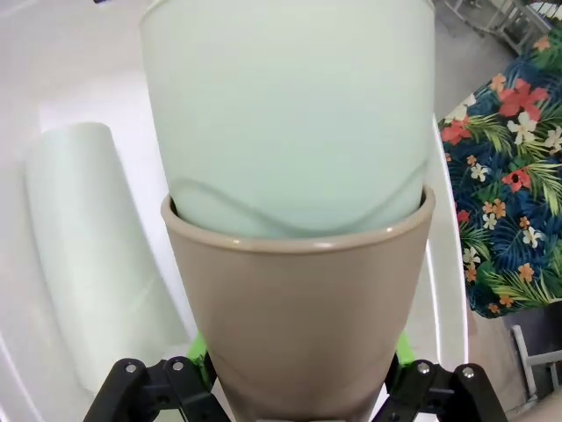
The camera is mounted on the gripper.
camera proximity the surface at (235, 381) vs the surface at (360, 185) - The surface at (360, 185).
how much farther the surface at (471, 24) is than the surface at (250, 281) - 306 cm.
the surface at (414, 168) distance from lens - 7 cm.
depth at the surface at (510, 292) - 40 cm.
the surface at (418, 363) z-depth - 9 cm.
